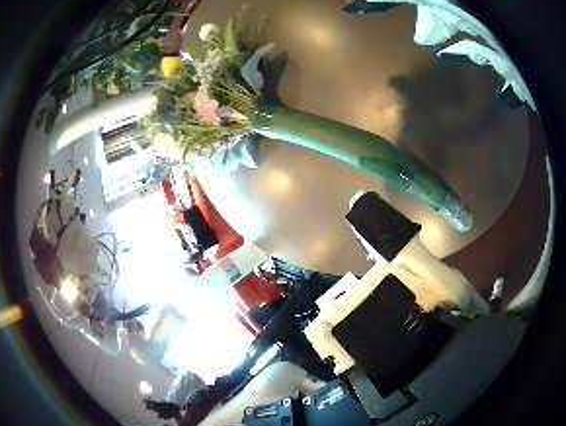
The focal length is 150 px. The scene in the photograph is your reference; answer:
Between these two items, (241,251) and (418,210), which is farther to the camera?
(241,251)

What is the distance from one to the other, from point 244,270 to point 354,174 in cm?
44.1

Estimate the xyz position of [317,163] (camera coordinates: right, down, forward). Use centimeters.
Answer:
(4.6, -6.6, 18.7)

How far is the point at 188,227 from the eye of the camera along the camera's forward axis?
1054mm

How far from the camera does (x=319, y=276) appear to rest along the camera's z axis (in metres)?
0.400

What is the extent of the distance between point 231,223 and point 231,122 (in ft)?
1.113

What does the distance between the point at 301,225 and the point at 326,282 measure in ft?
0.782

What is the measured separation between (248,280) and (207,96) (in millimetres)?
1916

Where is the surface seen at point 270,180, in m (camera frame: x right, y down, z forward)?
(-0.023, -0.058, 0.259)

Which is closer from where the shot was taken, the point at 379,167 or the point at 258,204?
the point at 379,167

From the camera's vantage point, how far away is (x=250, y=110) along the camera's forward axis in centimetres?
14.4

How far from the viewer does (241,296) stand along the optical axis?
1631 millimetres

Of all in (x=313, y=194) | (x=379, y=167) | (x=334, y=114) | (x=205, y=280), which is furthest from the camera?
(x=205, y=280)

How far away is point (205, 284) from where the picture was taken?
0.392m

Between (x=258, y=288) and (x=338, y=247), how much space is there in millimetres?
1882

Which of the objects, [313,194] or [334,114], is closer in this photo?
[334,114]

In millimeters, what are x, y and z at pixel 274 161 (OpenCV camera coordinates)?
(-15, -85, 234)

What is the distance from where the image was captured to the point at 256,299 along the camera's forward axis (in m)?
1.751

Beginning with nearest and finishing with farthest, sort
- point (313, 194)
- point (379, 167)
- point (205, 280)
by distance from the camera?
point (379, 167) < point (313, 194) < point (205, 280)

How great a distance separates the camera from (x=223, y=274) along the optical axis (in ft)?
1.389

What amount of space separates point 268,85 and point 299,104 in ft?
0.222

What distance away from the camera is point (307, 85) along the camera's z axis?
142 mm

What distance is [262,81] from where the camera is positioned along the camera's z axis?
6.62 inches
